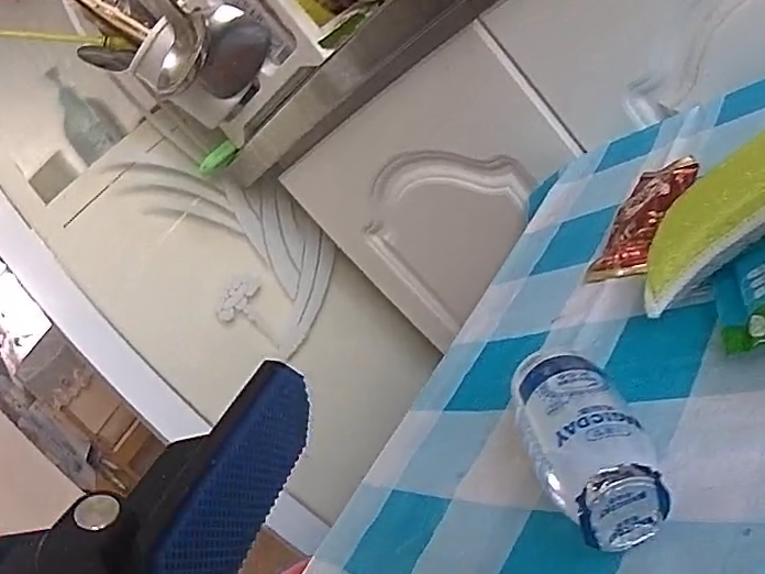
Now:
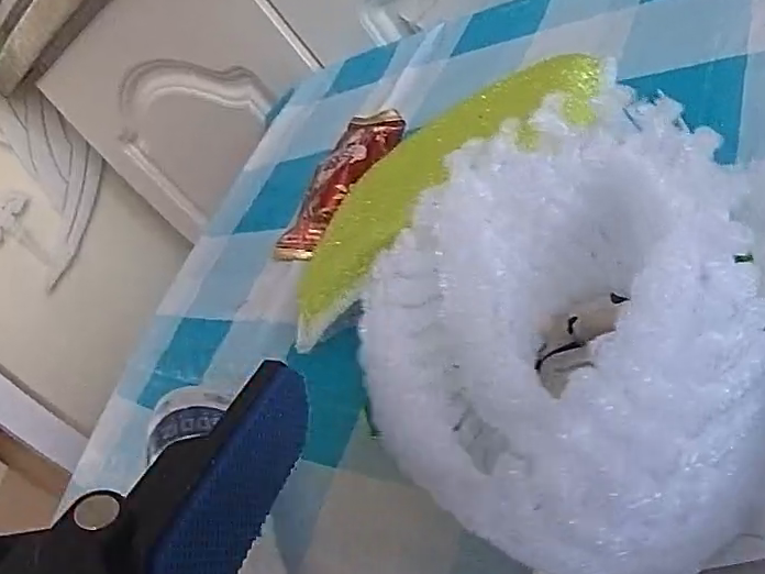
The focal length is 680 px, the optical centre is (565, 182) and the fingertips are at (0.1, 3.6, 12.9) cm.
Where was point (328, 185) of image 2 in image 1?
[640, 214]
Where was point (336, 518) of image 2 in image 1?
[695, 428]
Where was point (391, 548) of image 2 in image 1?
[752, 432]
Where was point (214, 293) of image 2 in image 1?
[519, 318]
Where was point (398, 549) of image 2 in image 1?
[758, 431]
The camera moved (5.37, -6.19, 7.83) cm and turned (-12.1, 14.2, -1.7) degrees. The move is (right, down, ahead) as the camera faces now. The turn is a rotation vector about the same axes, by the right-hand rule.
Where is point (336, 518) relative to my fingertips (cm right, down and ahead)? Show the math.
Same point in image 1: (695, 428)
Lens distortion: too large to triangulate
Depth by eye ≈ 18.0 cm
Right of the camera ≈ -7.0 cm
Down from the camera ≈ 10.2 cm
Offset = (right, down, depth) - fingertips = (-7.0, 10.2, 18.0) - (0.1, 3.6, 12.9) = (-7.1, 6.6, 5.1) cm
Is that point where the fingertips would close? no
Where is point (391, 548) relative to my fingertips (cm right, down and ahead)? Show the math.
Same point in image 1: (752, 432)
Lens distortion: too large to triangulate
Depth by eye ≈ 16.5 cm
Right of the camera ≈ -4.8 cm
Down from the camera ≈ 10.2 cm
Offset = (right, down, depth) - fingertips = (-4.8, 10.2, 16.5) - (0.1, 3.6, 12.9) = (-4.9, 6.6, 3.6) cm
Is that point where the fingertips would close? no
